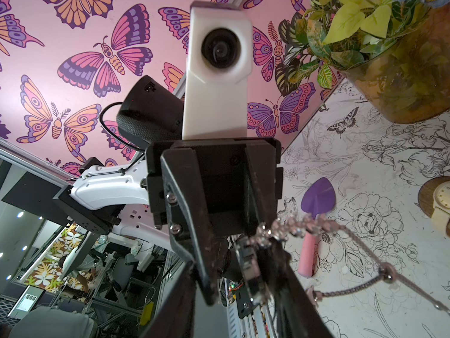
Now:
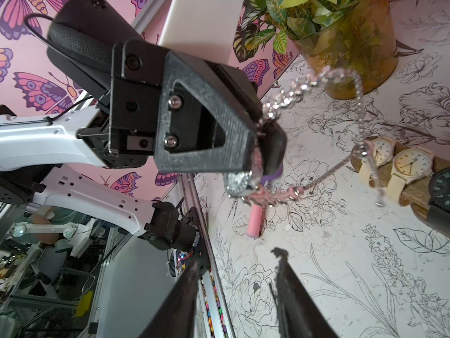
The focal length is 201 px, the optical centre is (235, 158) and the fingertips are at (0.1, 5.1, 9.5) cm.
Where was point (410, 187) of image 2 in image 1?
out of view
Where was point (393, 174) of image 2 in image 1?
out of view
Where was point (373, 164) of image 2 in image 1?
[449, 212]
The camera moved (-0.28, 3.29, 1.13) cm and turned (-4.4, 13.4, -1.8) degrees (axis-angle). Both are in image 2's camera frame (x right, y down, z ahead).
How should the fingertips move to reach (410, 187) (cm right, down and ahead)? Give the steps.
Match in image 1: out of view, so can't triangulate
Depth by eye ~ 21.5 cm
Right of the camera ~ 18.7 cm
Down from the camera ~ 2.9 cm
From the fingertips = (right, down, depth) - fingertips = (18.7, 2.9, 21.5) - (0.1, 5.1, 9.5) = (18.6, -2.2, 12.0) cm
Between the fingers? no
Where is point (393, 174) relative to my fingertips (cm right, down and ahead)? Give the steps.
Match in image 1: out of view, so can't triangulate
Depth by eye ~ 22.3 cm
Right of the camera = (x - centre x) * depth / focal length = (393 - 235) * 22.3 / 201 = 17.5 cm
Down from the camera = (y - centre y) * depth / focal length = (174 - 158) * 22.3 / 201 = 1.8 cm
From the fingertips = (right, down, depth) - fingertips = (17.5, 1.8, 22.3) - (0.1, 5.1, 9.5) = (17.4, -3.3, 12.8) cm
Between the fingers? no
